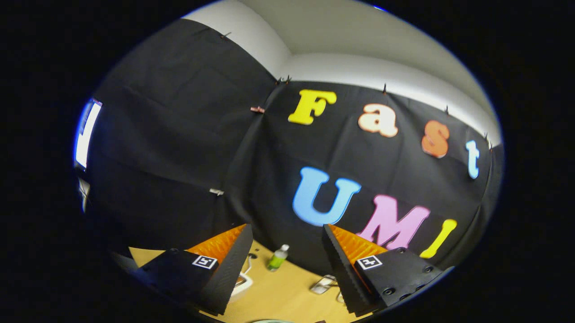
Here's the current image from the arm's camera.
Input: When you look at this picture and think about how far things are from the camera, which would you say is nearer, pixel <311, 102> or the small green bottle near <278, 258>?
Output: the small green bottle near <278, 258>
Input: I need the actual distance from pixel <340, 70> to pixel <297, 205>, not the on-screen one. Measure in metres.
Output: 1.304m
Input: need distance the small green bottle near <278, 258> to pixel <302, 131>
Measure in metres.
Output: 0.819m
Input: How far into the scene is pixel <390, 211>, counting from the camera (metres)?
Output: 0.567m
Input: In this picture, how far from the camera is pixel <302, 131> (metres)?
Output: 0.898m
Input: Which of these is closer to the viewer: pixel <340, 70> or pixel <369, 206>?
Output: pixel <369, 206>
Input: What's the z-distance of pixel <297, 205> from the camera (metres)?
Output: 0.779m
